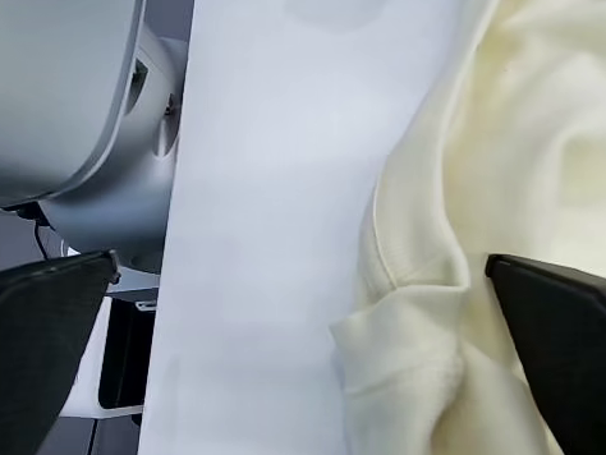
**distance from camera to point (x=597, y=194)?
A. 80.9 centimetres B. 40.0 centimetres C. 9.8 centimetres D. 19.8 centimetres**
C.

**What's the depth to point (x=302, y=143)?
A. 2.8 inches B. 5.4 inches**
B.

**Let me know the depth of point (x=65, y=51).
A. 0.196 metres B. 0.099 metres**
B.

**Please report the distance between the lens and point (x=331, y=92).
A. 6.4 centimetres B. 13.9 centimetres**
B.

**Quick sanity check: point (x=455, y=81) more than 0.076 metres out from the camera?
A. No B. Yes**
B.

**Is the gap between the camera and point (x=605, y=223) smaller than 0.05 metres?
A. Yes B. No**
B.

